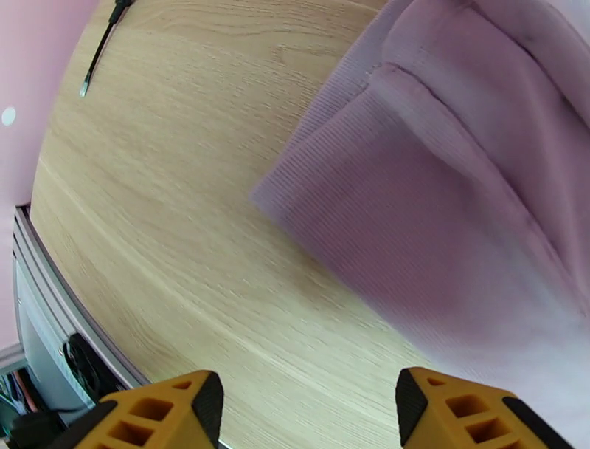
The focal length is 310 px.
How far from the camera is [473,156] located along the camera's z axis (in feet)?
0.355

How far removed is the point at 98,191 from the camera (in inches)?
7.27

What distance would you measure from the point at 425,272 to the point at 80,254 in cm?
25.0

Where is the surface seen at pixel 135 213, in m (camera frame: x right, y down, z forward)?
(-0.107, -0.012, 0.173)

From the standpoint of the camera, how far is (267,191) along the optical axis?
0.143 meters

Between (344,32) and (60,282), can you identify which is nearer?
(344,32)

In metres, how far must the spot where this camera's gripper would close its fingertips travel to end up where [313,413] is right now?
0.079

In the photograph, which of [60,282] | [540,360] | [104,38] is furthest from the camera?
[60,282]

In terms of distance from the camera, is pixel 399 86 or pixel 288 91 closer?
pixel 399 86

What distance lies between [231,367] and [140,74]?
7.65 inches

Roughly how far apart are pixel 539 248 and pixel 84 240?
29.2cm

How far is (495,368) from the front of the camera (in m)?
0.118

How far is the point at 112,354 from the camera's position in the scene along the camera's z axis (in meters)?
0.205

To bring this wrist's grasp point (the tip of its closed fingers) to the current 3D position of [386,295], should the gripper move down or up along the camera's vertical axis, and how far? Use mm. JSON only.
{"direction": "up", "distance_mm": 22}

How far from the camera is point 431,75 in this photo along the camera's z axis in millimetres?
108

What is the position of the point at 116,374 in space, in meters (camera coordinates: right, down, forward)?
(-0.163, 0.121, 0.204)

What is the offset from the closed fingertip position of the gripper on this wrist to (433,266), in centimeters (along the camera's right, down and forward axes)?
(5.1, -3.4, 3.4)

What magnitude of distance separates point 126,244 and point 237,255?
89mm

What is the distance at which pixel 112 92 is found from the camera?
6.80 inches

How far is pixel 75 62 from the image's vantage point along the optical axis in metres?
0.191

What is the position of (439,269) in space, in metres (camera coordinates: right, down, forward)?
(0.056, 0.016, 0.123)

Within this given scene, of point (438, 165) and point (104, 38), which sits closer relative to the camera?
point (438, 165)

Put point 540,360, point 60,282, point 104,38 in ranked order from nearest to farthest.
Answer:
point 540,360
point 104,38
point 60,282

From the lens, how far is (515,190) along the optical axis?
105 millimetres

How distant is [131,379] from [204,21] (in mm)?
268

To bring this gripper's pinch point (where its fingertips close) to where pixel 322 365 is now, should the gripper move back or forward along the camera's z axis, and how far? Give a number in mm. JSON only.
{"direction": "forward", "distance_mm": 55}

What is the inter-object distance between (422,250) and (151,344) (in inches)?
7.09
